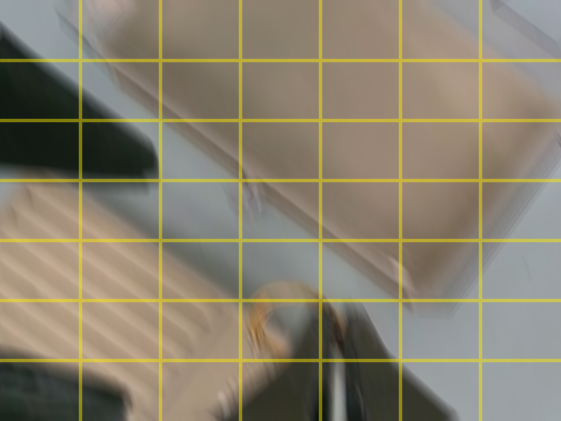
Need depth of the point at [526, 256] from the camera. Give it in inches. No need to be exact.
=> Along the camera's viewing axis, the point at [526, 256] is 14 inches out.
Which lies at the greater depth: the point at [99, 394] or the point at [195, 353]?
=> As for the point at [99, 394] and the point at [195, 353], the farther away is the point at [195, 353].
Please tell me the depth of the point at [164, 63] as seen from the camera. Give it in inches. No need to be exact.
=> The range from the camera to the point at [164, 63] is 14 inches.
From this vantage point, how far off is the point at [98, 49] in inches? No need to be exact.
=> The z-distance from the camera to the point at [98, 49] is 13 inches.
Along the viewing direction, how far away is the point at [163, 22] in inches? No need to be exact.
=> Looking through the camera, the point at [163, 22] is about 14 inches away.
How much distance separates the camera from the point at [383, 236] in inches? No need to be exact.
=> The distance between the lens and the point at [383, 236] is 13 inches.
